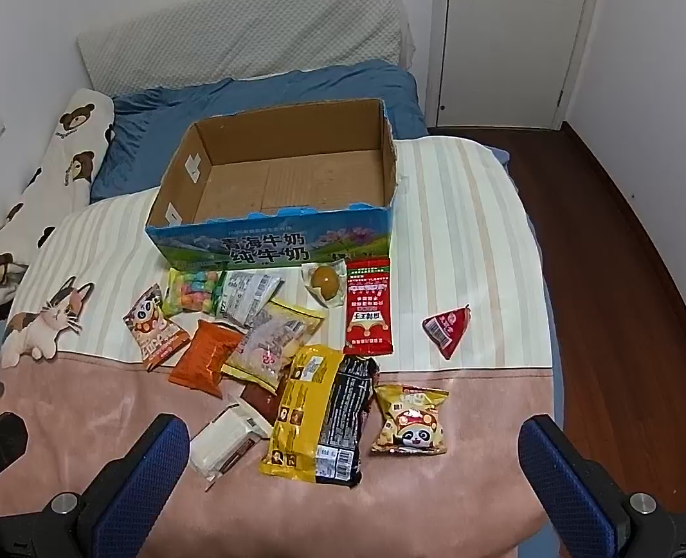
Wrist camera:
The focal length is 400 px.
[request] Which one's nearer, pixel 507,29 or the box at pixel 279,182?
[reply] The box at pixel 279,182.
[request] How far does pixel 634,232 sit from the yellow packet at pixel 302,414? Round it.
[reply] ~1.98 m.
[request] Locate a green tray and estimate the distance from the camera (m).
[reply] I'd need a view that shows the green tray, and this one doesn't.
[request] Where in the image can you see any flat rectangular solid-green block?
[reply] No flat rectangular solid-green block in view, so I can't say.
[request] Find a red sachet and give the pixel.
[reply] 370,314
